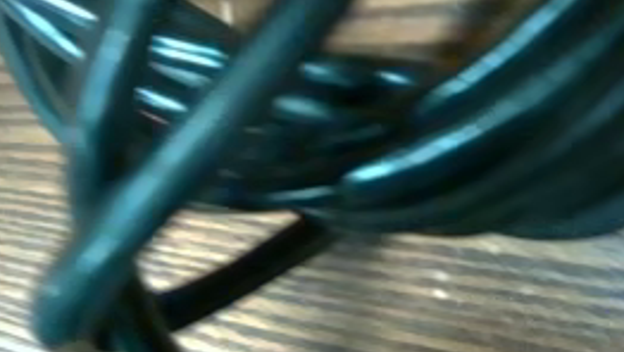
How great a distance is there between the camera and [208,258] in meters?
0.119

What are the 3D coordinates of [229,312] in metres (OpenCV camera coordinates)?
(-0.013, 0.021, 0.118)

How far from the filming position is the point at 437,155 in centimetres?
7.1

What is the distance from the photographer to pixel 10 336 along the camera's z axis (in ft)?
0.517

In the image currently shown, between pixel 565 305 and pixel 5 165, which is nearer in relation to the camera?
pixel 565 305

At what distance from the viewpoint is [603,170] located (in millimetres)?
66

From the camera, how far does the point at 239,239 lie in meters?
0.115

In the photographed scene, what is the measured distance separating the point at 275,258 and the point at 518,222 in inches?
1.62

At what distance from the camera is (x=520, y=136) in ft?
0.219

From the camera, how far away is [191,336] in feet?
0.406

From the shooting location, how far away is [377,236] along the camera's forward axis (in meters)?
0.100

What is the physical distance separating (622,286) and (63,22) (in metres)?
0.067

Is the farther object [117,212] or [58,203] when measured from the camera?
[58,203]

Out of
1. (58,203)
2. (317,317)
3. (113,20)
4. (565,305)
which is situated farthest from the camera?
(58,203)

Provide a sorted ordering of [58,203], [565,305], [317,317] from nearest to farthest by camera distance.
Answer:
[565,305], [317,317], [58,203]

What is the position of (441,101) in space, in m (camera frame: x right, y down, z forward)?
(0.012, -0.007, 0.071)

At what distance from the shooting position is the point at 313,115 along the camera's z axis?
0.079 m

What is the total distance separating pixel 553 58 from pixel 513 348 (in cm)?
4.0

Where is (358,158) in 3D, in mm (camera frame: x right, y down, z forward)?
(4, -2, 75)

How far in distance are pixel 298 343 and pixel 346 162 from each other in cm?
4.3

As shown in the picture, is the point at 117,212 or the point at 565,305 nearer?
the point at 117,212
